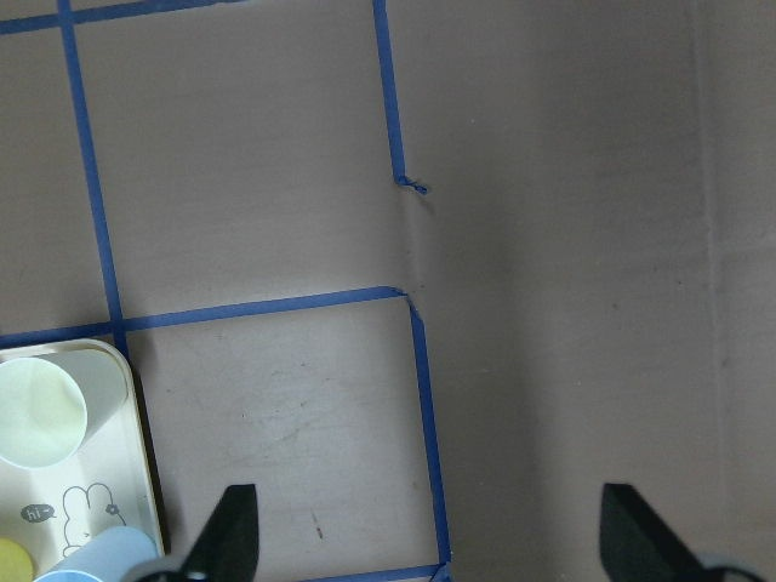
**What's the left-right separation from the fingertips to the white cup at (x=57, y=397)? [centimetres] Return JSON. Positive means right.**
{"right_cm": -28.7}

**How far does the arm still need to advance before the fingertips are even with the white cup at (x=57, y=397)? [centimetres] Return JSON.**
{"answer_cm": 29.1}

